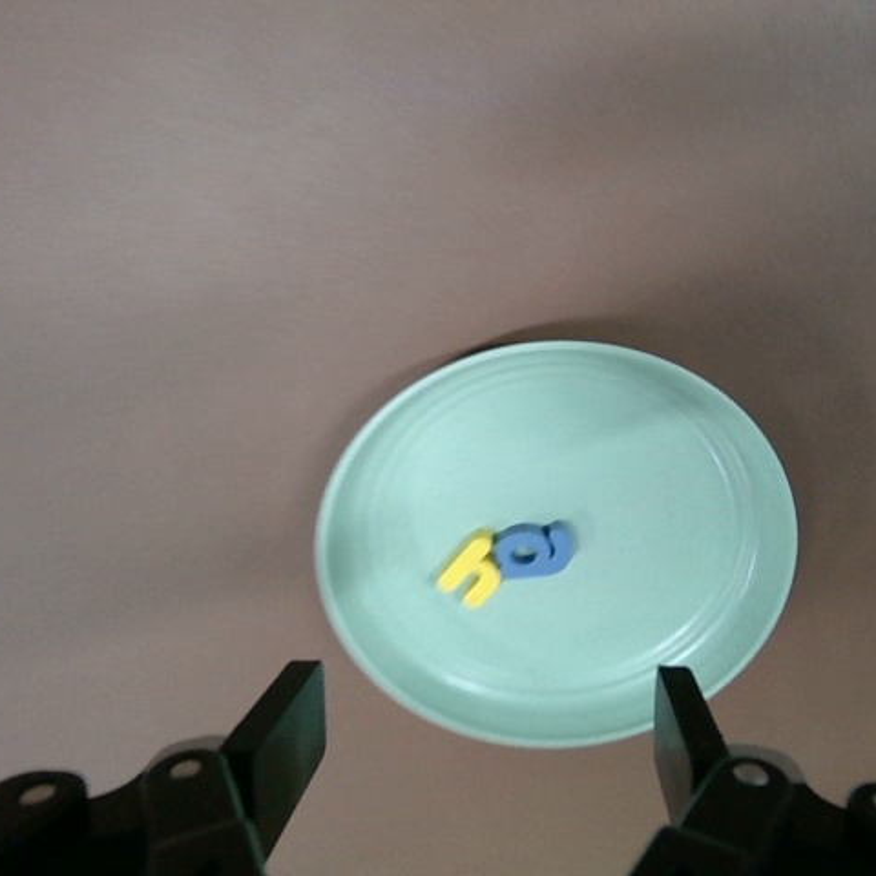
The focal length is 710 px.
What three-part shift, in the hand's frame, reaches the green plate located at 674,530? Answer: Right 7.2 cm / up 1.2 cm / forward 15.1 cm
Exercise: find the lateral displacement from the fingertips to the yellow lowercase letter located at 471,572. Answer: Left 1.8 cm
Suppose you drive the end effector forward by 7 cm. Would you still come up short of the yellow lowercase letter located at 471,572? (yes/no) Answer: Yes
